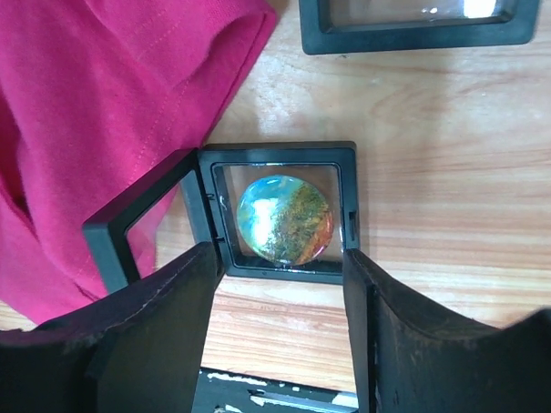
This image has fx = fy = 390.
**Question:** What's the distance from my viewpoint to the spot at pixel (431,286) (mm)? Use a full sentence.
**Answer:** The estimated depth of the spot at pixel (431,286) from the camera is 182mm.

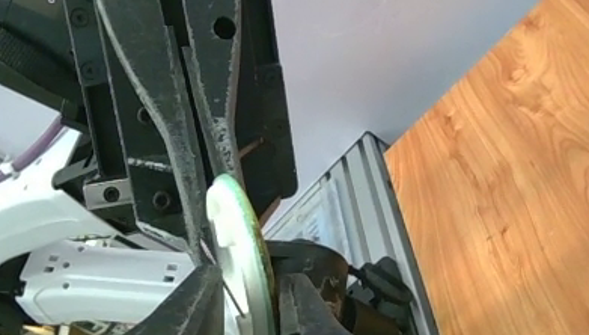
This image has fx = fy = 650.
**Question:** What's the distance from my viewpoint to the spot at pixel (333,329) (mm)? Use a full sentence.
**Answer:** The estimated depth of the spot at pixel (333,329) from the camera is 101mm.

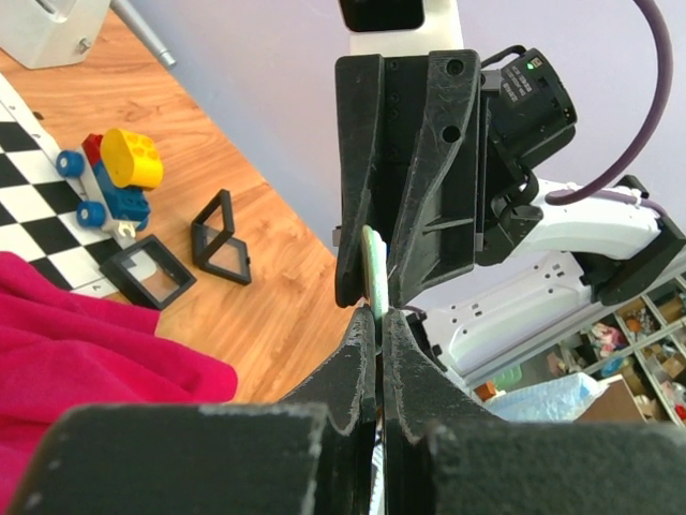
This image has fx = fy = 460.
**Question:** What's the distance from my viewpoint to the spot at pixel (229,216) (mm)? Use a full sentence.
**Answer:** The estimated depth of the spot at pixel (229,216) from the camera is 542mm.

